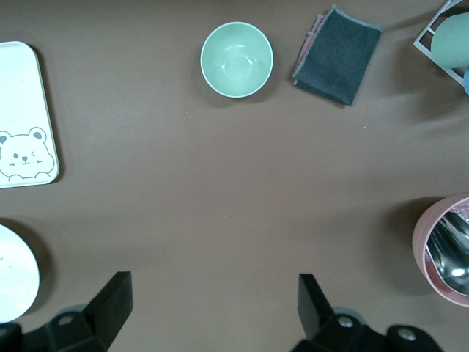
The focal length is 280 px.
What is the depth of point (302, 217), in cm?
56.0
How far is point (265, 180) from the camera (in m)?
0.552
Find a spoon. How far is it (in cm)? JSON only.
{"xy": [448, 241], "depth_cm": 50.6}
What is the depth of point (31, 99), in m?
0.539
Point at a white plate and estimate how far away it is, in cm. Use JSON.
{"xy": [18, 264], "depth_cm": 57.8}
